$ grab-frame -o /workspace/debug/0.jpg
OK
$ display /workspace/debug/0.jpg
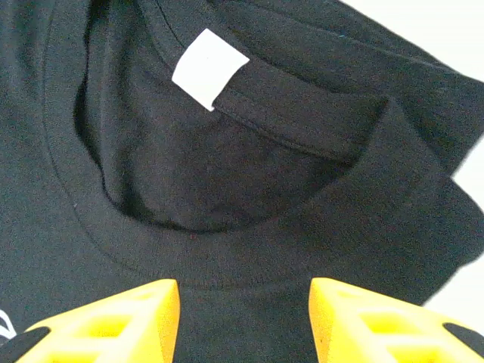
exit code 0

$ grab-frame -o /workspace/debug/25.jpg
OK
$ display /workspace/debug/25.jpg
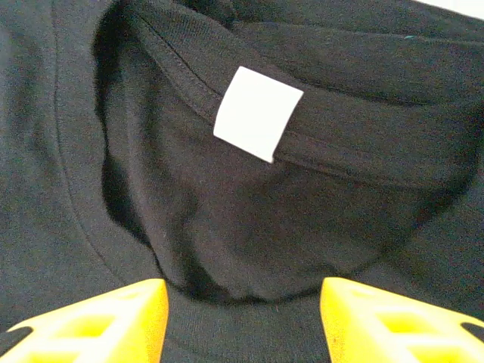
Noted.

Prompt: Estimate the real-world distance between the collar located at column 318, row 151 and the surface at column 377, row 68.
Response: 4.0 cm.

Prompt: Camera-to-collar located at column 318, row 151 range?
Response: 12.1 cm.

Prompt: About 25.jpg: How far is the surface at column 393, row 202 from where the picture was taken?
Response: 11.6 cm.

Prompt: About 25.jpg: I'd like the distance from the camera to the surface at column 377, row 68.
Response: 11.7 cm.

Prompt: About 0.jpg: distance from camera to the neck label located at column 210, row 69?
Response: 13.5 cm.

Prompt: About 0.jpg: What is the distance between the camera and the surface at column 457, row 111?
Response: 11.4 cm.

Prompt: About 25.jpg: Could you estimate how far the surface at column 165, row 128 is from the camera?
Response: 14.8 cm.

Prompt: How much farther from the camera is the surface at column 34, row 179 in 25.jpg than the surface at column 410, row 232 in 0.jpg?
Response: 6.4 cm.

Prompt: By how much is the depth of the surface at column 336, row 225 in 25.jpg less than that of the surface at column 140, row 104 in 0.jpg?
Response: 2.6 cm.

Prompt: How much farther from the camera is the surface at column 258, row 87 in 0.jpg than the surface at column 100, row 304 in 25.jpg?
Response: 5.6 cm.

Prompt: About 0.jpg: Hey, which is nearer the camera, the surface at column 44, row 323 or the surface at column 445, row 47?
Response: The surface at column 44, row 323.

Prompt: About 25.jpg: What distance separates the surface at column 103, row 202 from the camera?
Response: 16.3 cm.

